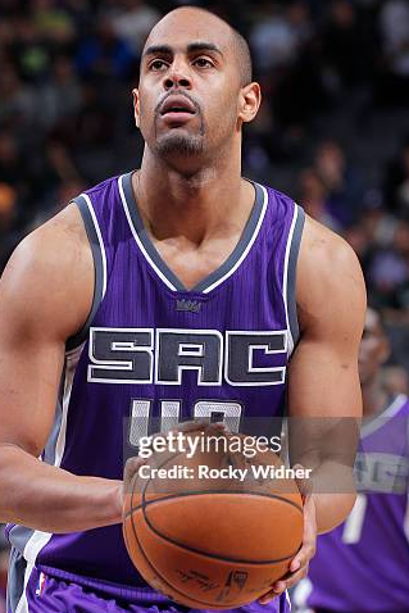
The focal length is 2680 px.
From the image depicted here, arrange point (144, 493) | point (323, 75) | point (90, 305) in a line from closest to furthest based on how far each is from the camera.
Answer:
point (144, 493)
point (90, 305)
point (323, 75)

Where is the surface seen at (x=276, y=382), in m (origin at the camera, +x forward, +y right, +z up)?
(7.32, 0.20, -0.21)

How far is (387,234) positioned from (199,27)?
16.6m

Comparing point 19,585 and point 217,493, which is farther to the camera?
point 19,585

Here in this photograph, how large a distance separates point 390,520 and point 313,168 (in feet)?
50.2

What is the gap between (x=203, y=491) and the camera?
6.01 m

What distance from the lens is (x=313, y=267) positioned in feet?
24.0

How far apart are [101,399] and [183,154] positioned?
2.28ft

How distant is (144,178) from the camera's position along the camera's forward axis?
295 inches

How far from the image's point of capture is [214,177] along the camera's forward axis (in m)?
7.41

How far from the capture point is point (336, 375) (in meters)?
7.32

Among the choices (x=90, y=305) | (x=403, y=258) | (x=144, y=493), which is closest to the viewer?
(x=144, y=493)

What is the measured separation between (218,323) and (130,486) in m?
1.27

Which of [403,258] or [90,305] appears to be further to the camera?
[403,258]

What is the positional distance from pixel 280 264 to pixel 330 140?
824 inches

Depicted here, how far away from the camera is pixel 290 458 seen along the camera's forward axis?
739cm

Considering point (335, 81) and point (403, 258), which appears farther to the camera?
point (335, 81)

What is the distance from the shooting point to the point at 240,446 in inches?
239

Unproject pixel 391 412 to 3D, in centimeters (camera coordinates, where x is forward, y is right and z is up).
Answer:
(1128, 79, -44)

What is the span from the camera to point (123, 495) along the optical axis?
6.06 m

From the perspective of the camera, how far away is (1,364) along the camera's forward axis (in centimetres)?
681

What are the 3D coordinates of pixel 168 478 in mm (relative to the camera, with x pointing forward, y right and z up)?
(6000, -80, -386)

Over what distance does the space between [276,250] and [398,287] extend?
1498cm
